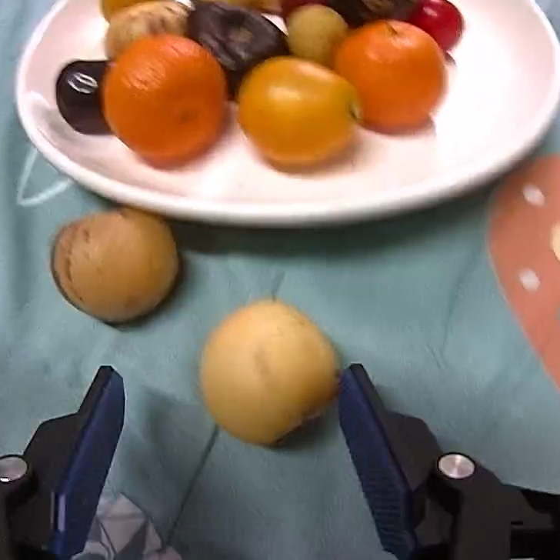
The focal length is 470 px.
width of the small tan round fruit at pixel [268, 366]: 3.6 centimeters
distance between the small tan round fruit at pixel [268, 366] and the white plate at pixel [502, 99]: 14.9 centimeters
